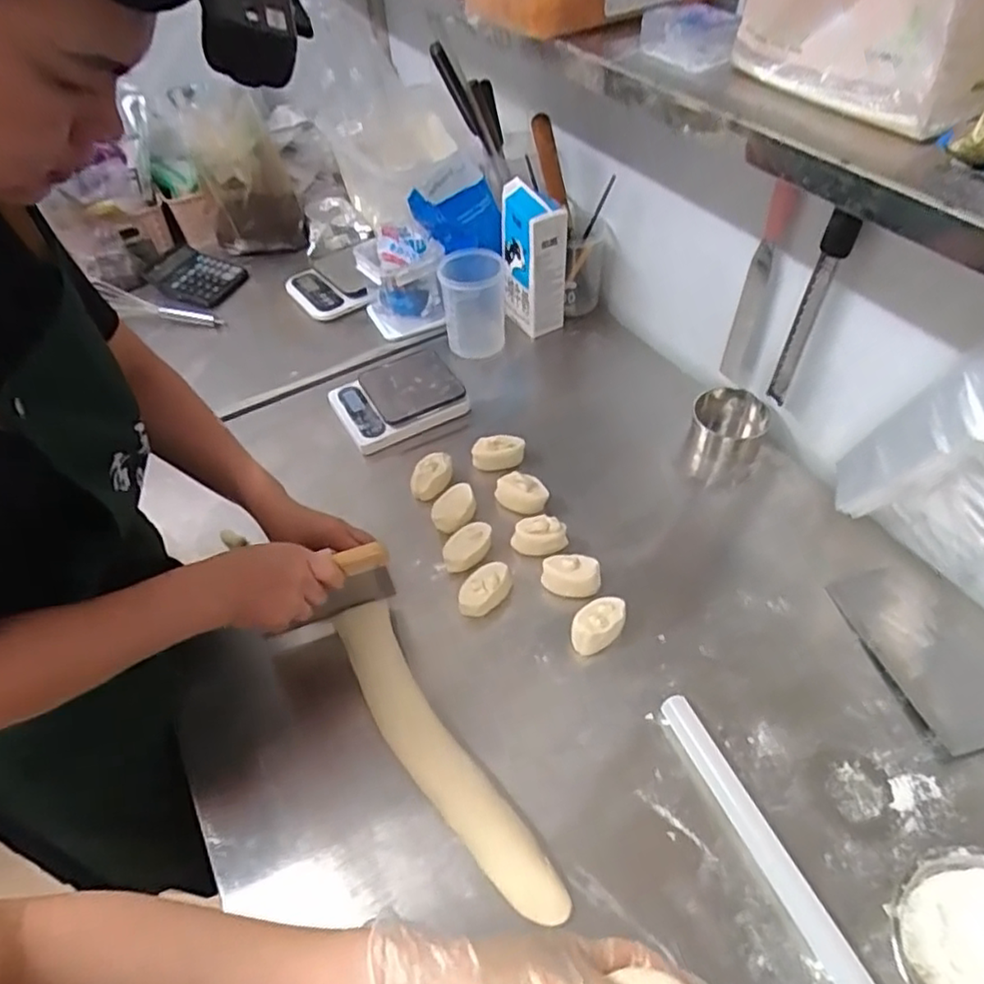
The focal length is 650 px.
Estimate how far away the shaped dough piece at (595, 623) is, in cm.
70.4
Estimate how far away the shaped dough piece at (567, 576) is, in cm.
74.7
